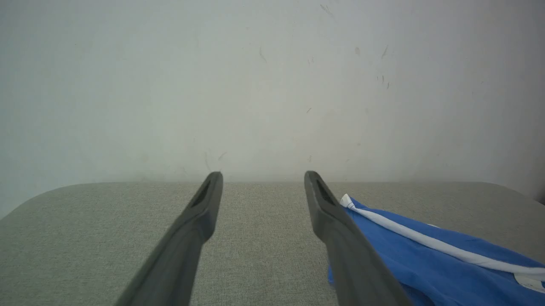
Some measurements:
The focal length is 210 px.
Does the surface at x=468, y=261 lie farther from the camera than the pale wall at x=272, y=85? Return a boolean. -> False
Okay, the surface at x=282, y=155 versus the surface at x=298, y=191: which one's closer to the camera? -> The surface at x=298, y=191
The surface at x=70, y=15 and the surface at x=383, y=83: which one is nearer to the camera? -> The surface at x=70, y=15
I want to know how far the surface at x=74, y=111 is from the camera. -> 0.429 m
